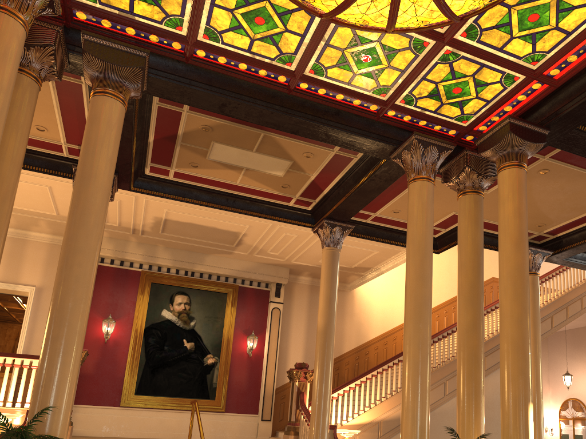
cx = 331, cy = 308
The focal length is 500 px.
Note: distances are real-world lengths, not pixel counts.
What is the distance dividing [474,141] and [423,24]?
2.17 meters

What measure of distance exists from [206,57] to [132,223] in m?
6.31

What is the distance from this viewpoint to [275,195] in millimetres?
9280

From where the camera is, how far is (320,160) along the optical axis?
26.2 ft

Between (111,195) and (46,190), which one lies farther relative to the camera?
(46,190)

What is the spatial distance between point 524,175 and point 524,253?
3.42ft

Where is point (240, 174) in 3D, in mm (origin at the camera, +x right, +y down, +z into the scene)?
(-1618, -2300, 8566)

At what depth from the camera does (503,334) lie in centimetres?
584

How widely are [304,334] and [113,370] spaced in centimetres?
518

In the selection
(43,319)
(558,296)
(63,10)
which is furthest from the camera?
(558,296)

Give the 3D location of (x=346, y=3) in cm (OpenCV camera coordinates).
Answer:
(9, -270, 441)

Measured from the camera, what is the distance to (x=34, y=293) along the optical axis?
11976 mm

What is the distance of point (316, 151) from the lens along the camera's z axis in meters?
7.71

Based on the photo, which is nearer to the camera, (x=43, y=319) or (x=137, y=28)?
(x=137, y=28)

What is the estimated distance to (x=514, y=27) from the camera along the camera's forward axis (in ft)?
16.8

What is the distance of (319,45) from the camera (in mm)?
5520

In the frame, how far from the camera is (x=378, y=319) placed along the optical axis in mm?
15561

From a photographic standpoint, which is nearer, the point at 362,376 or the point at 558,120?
the point at 558,120

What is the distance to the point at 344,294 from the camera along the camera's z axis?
15.3 meters

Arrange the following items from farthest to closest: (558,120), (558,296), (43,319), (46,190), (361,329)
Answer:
(361,329) > (558,296) > (43,319) > (46,190) > (558,120)

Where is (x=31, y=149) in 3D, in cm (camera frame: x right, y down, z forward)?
(-491, -257, 806)

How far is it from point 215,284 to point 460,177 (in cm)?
824

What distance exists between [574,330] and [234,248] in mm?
11952
